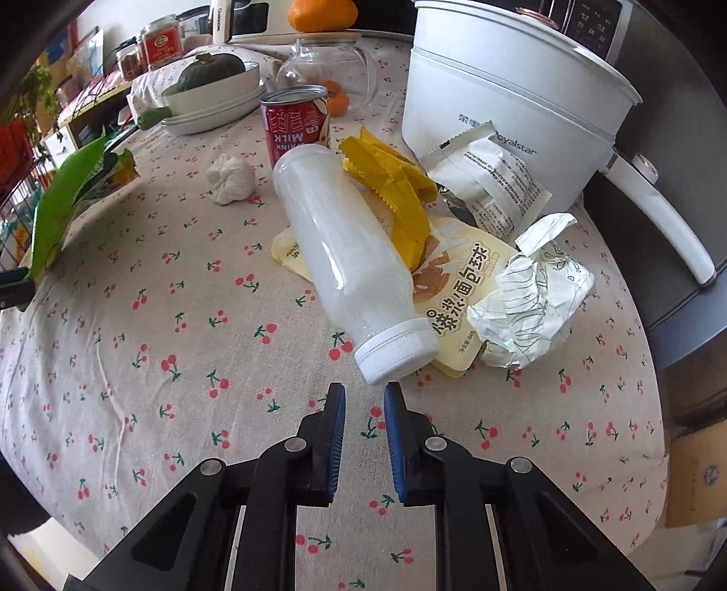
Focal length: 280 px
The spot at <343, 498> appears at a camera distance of 11.6 centimetres.
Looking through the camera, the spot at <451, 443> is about 7.7 centimetres away.
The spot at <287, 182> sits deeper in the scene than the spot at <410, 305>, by 3.0 centimetres.
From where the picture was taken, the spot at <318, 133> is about 16.8 centimetres away.
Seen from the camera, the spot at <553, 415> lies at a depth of 14.1 centimetres.
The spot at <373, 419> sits 13.7 centimetres from the camera.
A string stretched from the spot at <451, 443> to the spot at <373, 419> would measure 6.6 centimetres.
